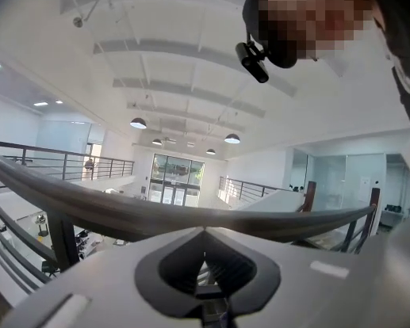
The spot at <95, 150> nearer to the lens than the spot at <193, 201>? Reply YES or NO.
YES
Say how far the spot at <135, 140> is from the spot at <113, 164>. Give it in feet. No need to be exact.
6
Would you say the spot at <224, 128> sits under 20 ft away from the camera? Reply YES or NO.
YES
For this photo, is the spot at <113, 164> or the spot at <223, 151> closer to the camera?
spot at <113, 164>
